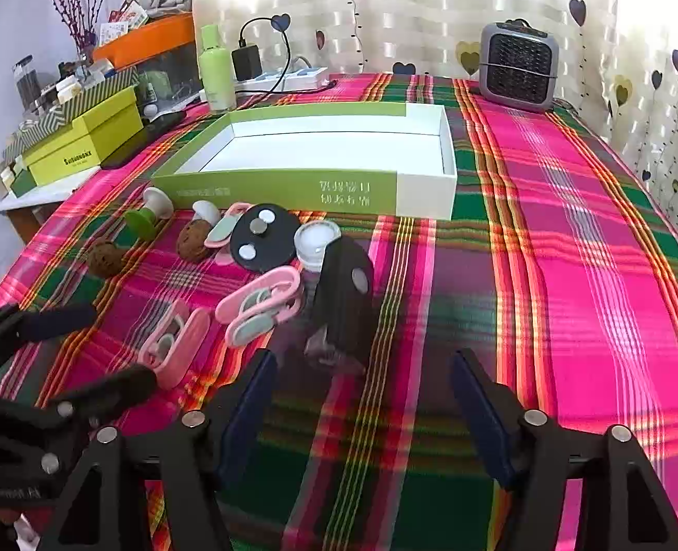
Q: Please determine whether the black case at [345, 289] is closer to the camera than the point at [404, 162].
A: Yes.
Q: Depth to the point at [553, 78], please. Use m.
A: ~0.313 metres.
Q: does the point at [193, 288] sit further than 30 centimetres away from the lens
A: No.
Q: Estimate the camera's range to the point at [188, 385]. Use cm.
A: ~14.2 centimetres.
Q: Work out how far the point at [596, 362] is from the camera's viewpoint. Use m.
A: ~0.120 metres.
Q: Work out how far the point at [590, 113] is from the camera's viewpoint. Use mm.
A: ~433 millimetres.
